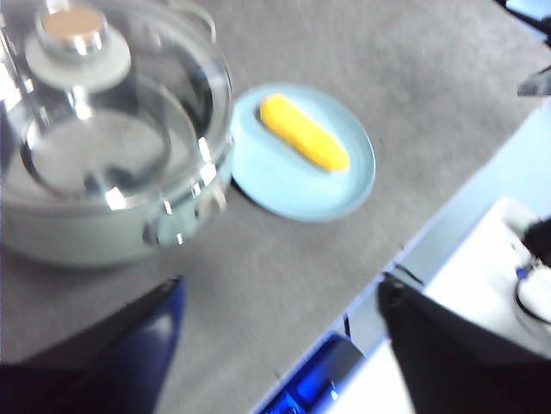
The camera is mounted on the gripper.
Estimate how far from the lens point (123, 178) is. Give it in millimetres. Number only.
406
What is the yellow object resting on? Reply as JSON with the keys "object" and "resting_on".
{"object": "yellow object", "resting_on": "light blue plate"}
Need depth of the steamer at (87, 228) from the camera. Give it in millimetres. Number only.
289
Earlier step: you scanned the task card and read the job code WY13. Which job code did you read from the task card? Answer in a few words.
WY13
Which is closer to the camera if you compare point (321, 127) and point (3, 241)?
point (3, 241)
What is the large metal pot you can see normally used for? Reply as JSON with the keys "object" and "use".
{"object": "large metal pot", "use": "cooking food"}
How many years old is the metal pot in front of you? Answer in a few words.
Can't tell from the photo.
